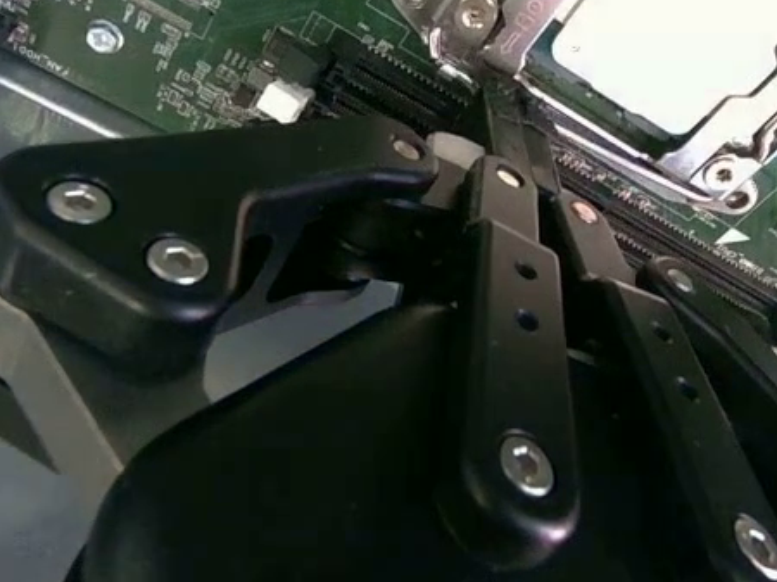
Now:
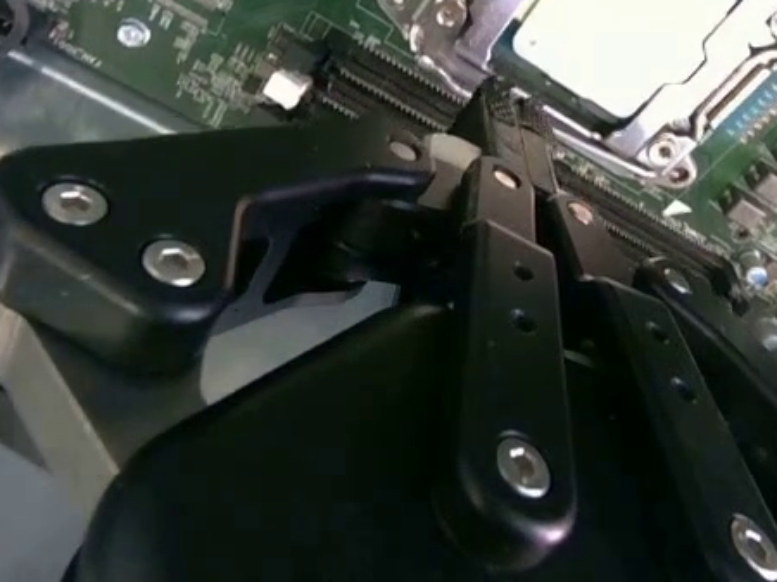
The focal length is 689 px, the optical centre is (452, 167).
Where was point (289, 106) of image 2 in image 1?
[286, 121]
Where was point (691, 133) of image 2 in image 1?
[755, 153]
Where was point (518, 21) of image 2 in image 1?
[559, 23]
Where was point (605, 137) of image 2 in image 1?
[655, 158]
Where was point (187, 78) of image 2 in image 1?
[169, 89]
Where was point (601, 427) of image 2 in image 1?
on the gripper
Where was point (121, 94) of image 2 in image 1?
[93, 107]
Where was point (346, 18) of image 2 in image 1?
[354, 19]
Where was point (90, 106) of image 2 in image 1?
[55, 121]
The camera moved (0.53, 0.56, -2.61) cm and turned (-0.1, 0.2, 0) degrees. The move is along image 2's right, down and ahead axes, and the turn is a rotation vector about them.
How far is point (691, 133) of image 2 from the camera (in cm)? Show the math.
In image 1: (755, 153)
Lens distortion: small
Without the rotation = (755, 153) rotated by (0.1, -0.2, 0) degrees = (752, 152)
Parallax in x = 752 - 691 = 61 px
Pixels from centre = 752 - 452 = 300 px
Depth = (focal length · move right - pixels from centre · move ahead) / parallax = (689 · 0.53 - 300 · (-2.61)) / 61 = (365.17 - (-783)) / 61 = 1148.17 / 61 = 18.8 cm
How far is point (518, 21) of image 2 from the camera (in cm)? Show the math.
In image 1: (559, 23)
Lens distortion: small
Without the rotation = (559, 23) rotated by (0.1, -0.2, 0) degrees = (557, 22)
Parallax in x = 557 - 518 = 39 px
Pixels from centre = 557 - 452 = 105 px
Depth = (focal length · move right - pixels from centre · move ahead) / parallax = (689 · 0.53 - 105 · (-2.61)) / 39 = (365.17 - (-274.05)) / 39 = 639.22 / 39 = 16.4 cm
